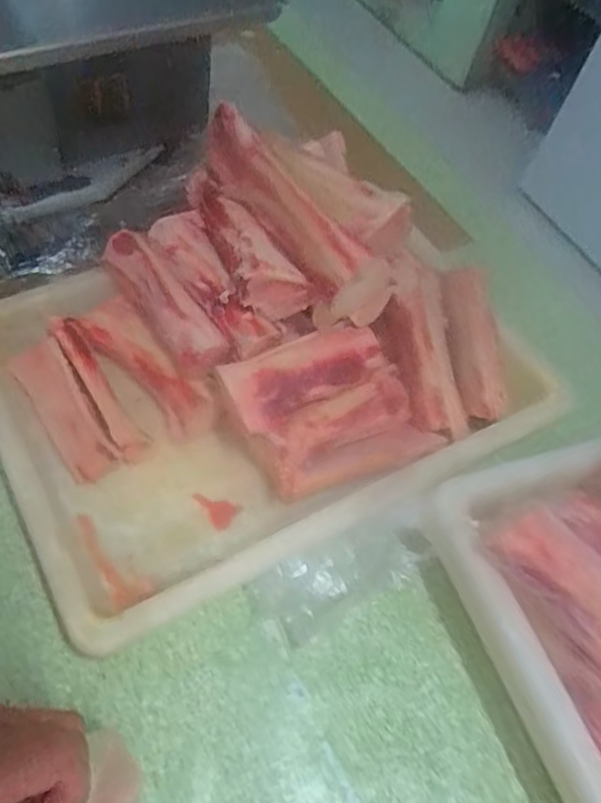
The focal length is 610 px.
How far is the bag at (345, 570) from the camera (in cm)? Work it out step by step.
Endpoints: (254, 607), (415, 509)
Physical span ≈ 19.1 cm
Span in the image = √((415 − 254)² + (607 − 509)²) = 188 px
Distance = focal length × physical span ÷ span in the image = 610 × 19.1 ÷ 188 = 62.0 cm
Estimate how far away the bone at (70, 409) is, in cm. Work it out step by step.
Endpoints: (28, 349), (102, 476)
Physical span ≈ 17.0 cm
Span in the image = √((102 − 28)² + (476 − 349)²) = 147 px
Distance = focal length × physical span ÷ span in the image = 610 × 17.0 ÷ 147 = 70.5 cm
